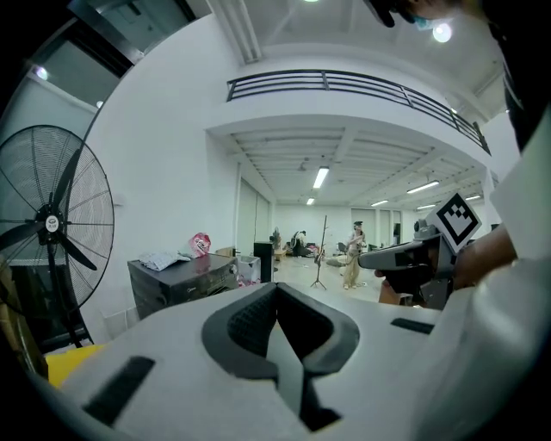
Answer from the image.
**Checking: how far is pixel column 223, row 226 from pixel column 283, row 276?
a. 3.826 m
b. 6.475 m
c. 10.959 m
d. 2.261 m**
d

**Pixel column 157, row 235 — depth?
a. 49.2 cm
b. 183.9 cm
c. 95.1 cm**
c

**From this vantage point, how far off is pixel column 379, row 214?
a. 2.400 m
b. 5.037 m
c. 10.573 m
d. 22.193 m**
b

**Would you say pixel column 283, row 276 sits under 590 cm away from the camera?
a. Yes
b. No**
a

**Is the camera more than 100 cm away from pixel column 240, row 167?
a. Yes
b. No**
a

